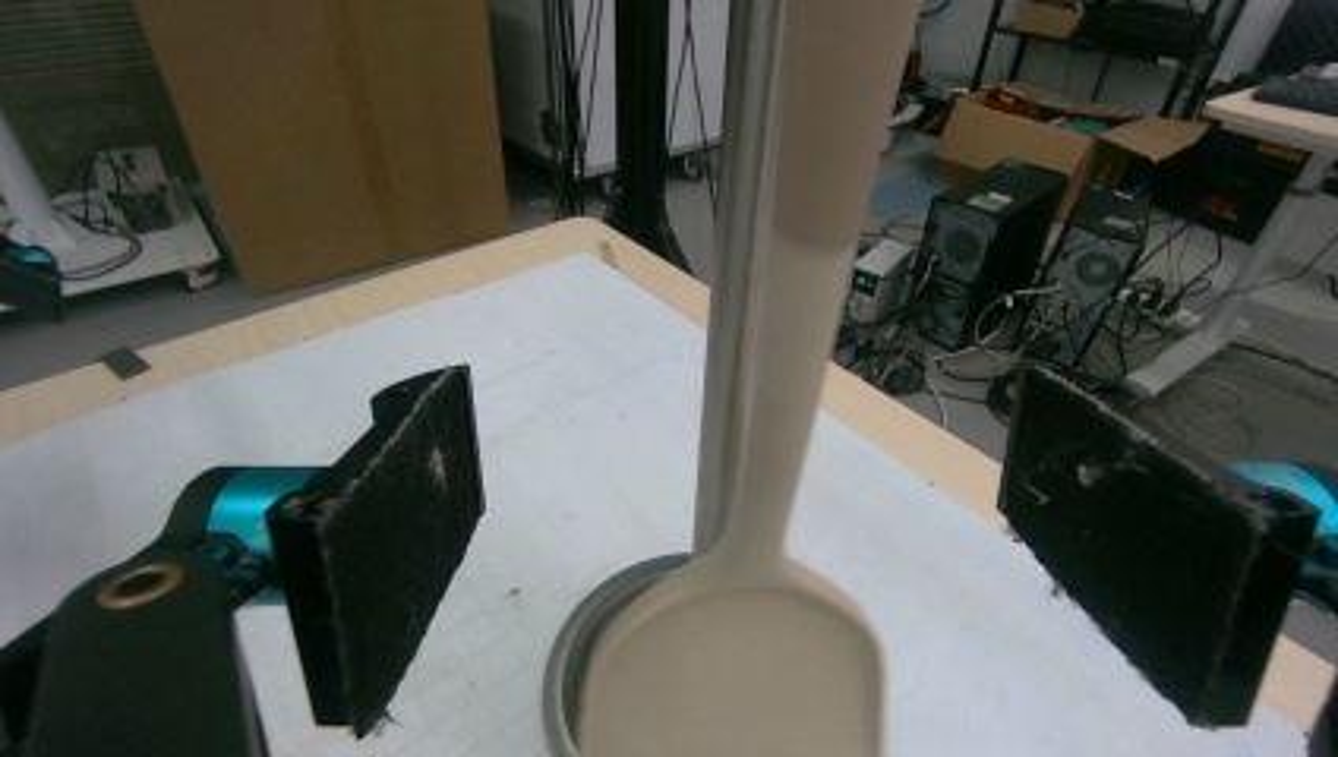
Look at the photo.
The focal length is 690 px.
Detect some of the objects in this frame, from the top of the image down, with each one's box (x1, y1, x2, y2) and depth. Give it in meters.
1. brown cardboard box: [136, 0, 508, 290]; 1.668 m
2. black shelf: [972, 0, 1246, 117]; 2.334 m
3. brown cardboard box: [937, 82, 1209, 218]; 2.380 m
4. white desk: [1123, 88, 1338, 397]; 1.562 m
5. black computer tower: [921, 161, 1067, 290]; 1.502 m
6. black computer tower: [1022, 186, 1149, 366]; 1.452 m
7. white desk: [0, 221, 1332, 757]; 0.545 m
8. black computer tower: [909, 278, 1013, 350]; 1.641 m

